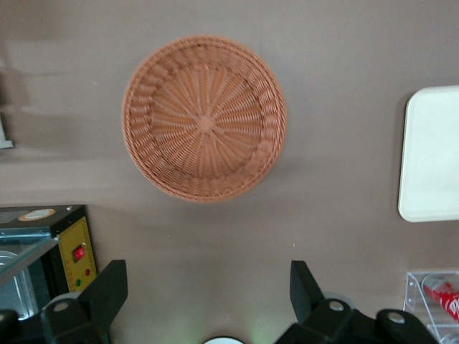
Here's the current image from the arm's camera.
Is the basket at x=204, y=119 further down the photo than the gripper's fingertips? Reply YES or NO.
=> NO
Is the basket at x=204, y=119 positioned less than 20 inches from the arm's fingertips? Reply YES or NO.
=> YES
